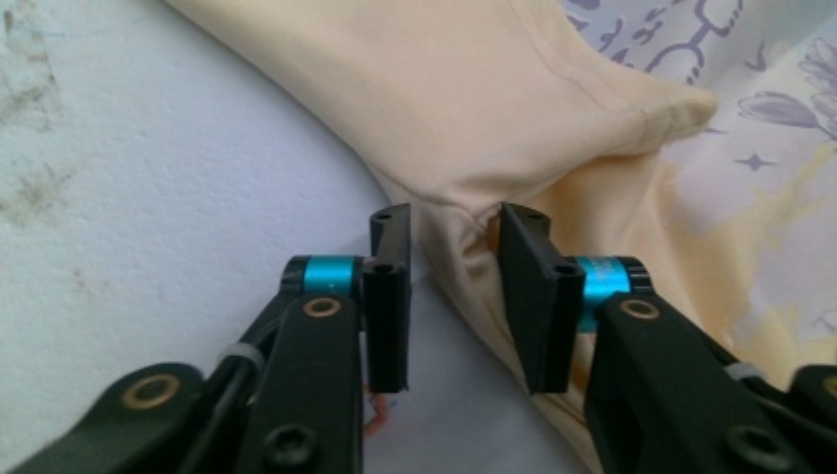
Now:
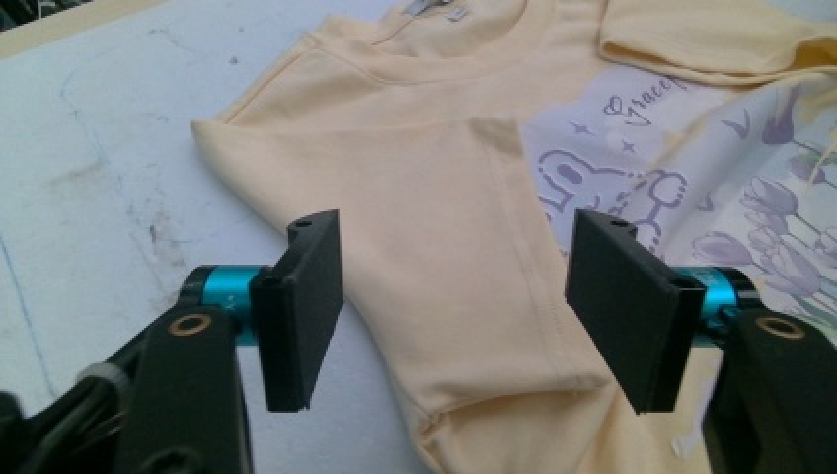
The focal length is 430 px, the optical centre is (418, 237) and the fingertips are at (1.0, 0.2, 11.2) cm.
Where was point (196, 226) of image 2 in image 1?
[74, 19]
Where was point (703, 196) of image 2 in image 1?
[755, 50]
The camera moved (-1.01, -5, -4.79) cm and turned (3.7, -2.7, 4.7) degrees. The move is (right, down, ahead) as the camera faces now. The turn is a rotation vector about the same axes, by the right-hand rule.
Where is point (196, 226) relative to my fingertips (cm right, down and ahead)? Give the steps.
In image 1: (74, 19)
Lens distortion: small
With the camera's turn undone = (74, 19) rotated by (-3.7, 2.7, -4.7) degrees = (100, 86)
Disparity in y = 86 − 226 = -140 px
Pixels from centre = 86 − 237 = -151 px
Depth = (focal length × move down − pixels from centre × move ahead) ÷ disparity = (430 × (-5) − (-151) × (-4.79)) ÷ (-140) = (-2150 − 723.29) ÷ (-140) = -2873.29 ÷ (-140) = 20.5 cm
Right of the camera = (x − centre x) × depth ÷ focal length = (196 − 418) × 20.5 ÷ 430 = -10.6 cm
Down from the camera = (y − centre y) × depth ÷ focal length = (226 − 237) × 20.5 ÷ 430 = -0.5 cm
From the fingertips = (right, down, depth) − fingertips = (-10.6, -0.5, 20.5) − (1.0, 0.2, 11.2) = (-11.6, -0.7, 9.3) cm
Would the fingertips close on that exact spot? no
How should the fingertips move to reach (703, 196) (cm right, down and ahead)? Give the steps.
In image 1: (755, 50)
Lens distortion: small
With the camera's turn undone = (755, 50) rotated by (-3.7, 2.7, -4.7) degrees = (763, 48)
Disparity in y = 48 − 196 = -148 px
Pixels from centre = 48 − 237 = -189 px
Depth = (focal length × move down − pixels from centre × move ahead) ÷ disparity = (430 × (-5) − (-189) × (-4.79)) ÷ (-148) = (-2150 − 905.31) ÷ (-148) = -3055.31 ÷ (-148) = 20.6 cm
Right of the camera ≈ 13.8 cm
Down from the camera ≈ -2.0 cm
From the fingertips = (right, down, depth) − fingertips = (13.8, -2.0, 20.6) − (1.0, 0.2, 11.2) = (12.8, -2.2, 9.4) cm
Would the fingertips close on that exact spot? no
